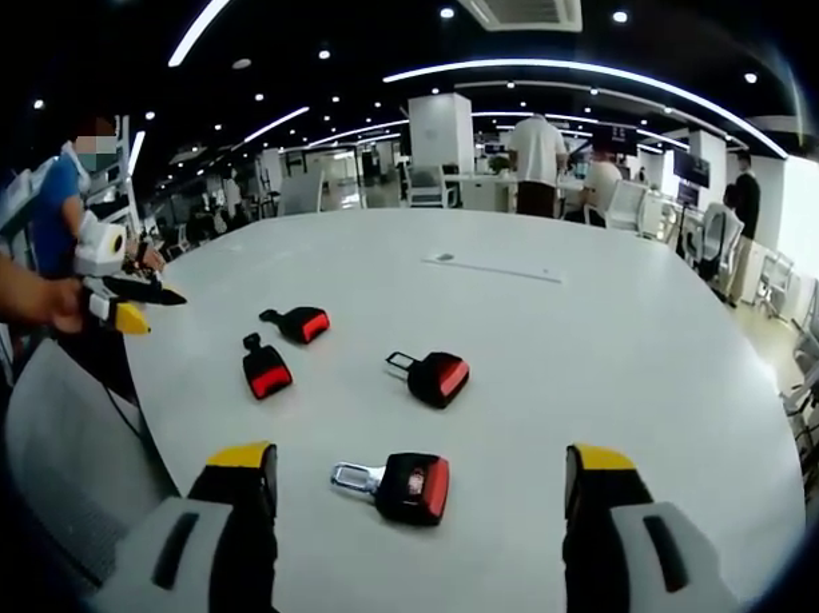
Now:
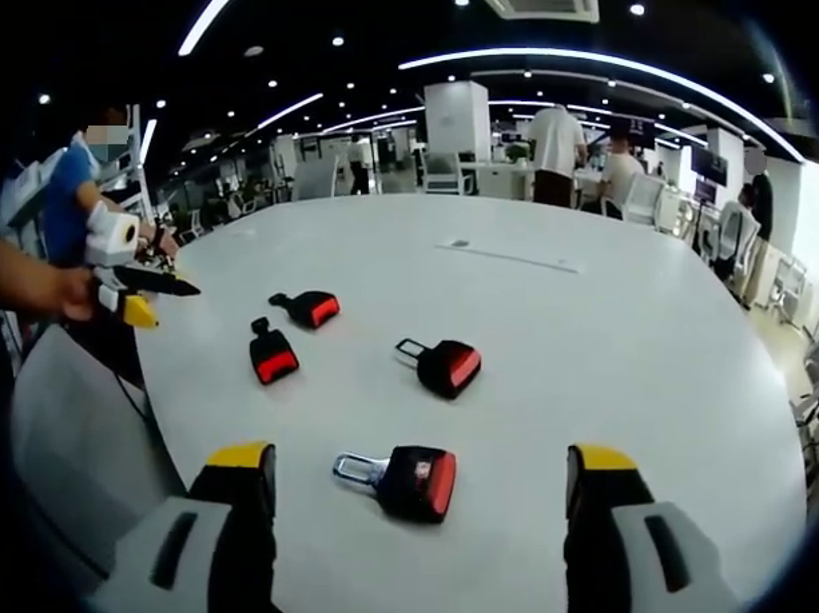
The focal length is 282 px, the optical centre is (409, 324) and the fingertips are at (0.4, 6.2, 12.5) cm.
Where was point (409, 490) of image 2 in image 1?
[404, 495]
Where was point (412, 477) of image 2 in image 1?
[407, 482]
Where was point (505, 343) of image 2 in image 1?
[494, 352]
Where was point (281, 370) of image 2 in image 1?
[274, 385]
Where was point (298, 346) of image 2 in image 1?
[291, 361]
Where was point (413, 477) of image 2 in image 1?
[408, 482]
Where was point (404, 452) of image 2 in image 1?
[398, 459]
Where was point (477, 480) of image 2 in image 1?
[471, 485]
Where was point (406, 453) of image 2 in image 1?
[401, 460]
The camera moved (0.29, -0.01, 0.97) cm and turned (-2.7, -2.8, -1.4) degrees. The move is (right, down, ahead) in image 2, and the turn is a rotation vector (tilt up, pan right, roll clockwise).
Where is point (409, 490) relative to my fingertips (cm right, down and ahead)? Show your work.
In image 1: (404, 495)
Lens distortion: too large to triangulate
Estimated depth ≈ 15.9 cm
Right of the camera ≈ 0.0 cm
Down from the camera ≈ 10.7 cm
Offset = (right, down, depth) − fingertips = (0.0, 10.7, 15.9) − (0.4, 6.2, 12.5) = (-0.4, 4.5, 3.4) cm
Between the fingers? no
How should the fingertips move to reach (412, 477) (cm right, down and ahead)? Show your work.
In image 1: (407, 482)
Lens distortion: too large to triangulate
Estimated depth ≈ 16.6 cm
Right of the camera ≈ 0.2 cm
Down from the camera ≈ 10.1 cm
Offset = (right, down, depth) − fingertips = (0.2, 10.1, 16.6) − (0.4, 6.2, 12.5) = (-0.2, 3.9, 4.1) cm
Between the fingers? no
